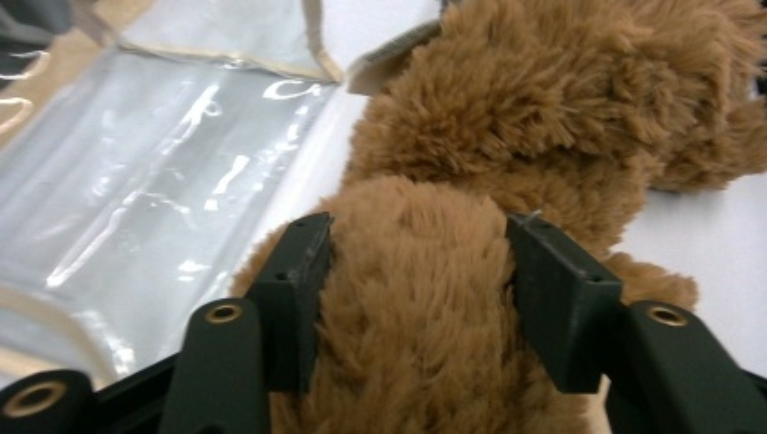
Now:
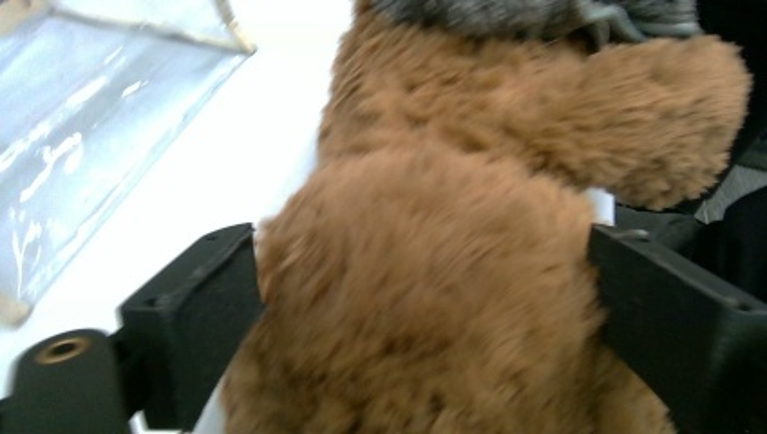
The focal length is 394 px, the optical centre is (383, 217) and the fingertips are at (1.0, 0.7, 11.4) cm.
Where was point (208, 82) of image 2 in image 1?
[298, 119]
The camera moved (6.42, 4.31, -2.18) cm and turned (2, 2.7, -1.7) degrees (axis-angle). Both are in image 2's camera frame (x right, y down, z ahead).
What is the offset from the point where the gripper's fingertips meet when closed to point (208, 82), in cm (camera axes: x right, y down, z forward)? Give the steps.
Same point in image 1: (298, 119)
Lens distortion: small
Without the rotation = (298, 119) rotated by (-2, -2.7, 1.7) degrees = (282, 130)
Disparity in x = 282 - 208 = 74 px
Pixels from centre = 282 - 383 = -101 px
Depth = (focal length * move right - pixels from centre * move ahead) / disparity = (394 * 6.42 - (-101) * (-2.18)) / 74 = (2529.48 - 220.18) / 74 = 2309.3 / 74 = 31.2 cm
Right of the camera = (x - centre x) * depth / focal length = (208 - 383) * 31.2 / 394 = -13.9 cm
Down from the camera = (y - centre y) * depth / focal length = (82 - 217) * 31.2 / 394 = -10.7 cm
Offset = (right, down, depth) - fingertips = (-13.9, -10.7, 31.2) - (1.0, 0.7, 11.4) = (-14.9, -11.4, 19.8) cm
Would the fingertips close on that exact spot? no
